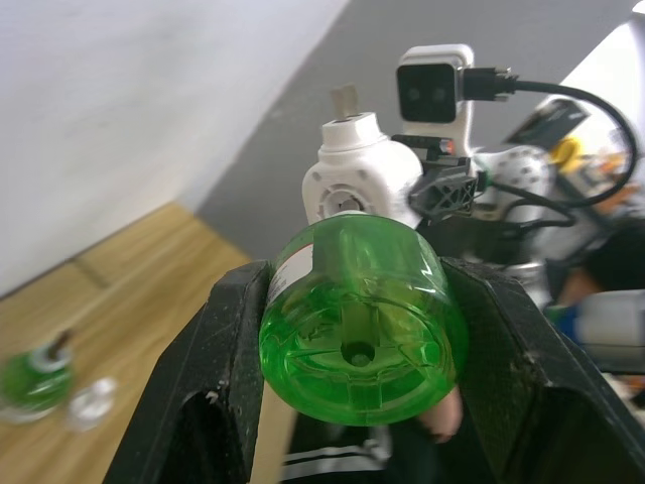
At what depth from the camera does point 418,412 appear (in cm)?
8.3

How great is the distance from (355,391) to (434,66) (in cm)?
22.0

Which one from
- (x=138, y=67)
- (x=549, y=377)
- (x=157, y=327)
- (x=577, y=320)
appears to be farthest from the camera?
(x=157, y=327)

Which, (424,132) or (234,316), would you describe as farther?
(424,132)

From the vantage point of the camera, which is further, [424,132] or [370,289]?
[424,132]

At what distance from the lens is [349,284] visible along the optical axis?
0.07 m

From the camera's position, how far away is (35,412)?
291mm

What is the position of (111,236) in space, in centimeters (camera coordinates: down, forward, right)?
(-0.3, 47.1, -24.6)

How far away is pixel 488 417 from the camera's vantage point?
2.74 inches

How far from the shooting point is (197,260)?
564 millimetres

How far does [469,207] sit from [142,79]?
9.56 inches

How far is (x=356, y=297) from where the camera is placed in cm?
7.4

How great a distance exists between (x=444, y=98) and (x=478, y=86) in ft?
0.07

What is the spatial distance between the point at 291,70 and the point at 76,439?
1.939 feet

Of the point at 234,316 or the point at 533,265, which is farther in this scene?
the point at 533,265

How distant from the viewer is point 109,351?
37.4cm

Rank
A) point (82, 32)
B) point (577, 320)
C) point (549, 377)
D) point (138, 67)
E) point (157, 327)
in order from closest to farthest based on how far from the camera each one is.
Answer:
point (549, 377) < point (82, 32) < point (138, 67) < point (577, 320) < point (157, 327)

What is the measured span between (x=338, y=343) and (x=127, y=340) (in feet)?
1.25

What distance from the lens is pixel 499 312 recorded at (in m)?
0.07

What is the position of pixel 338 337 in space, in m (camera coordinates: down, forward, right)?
(0.019, 0.078, 0.004)

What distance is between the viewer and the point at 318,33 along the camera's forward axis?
0.65m

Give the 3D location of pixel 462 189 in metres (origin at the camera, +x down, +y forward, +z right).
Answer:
(-0.027, 0.213, 0.076)

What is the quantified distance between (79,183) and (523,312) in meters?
0.33
